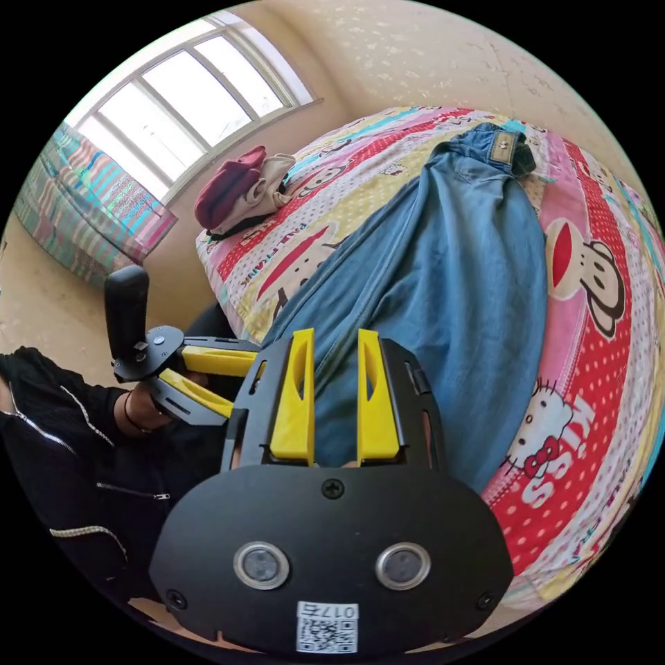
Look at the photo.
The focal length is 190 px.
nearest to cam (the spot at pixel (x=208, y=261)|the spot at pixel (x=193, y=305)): the spot at pixel (x=208, y=261)
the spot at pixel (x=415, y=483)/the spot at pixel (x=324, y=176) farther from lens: the spot at pixel (x=324, y=176)
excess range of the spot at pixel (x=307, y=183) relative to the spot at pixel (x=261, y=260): 6 inches
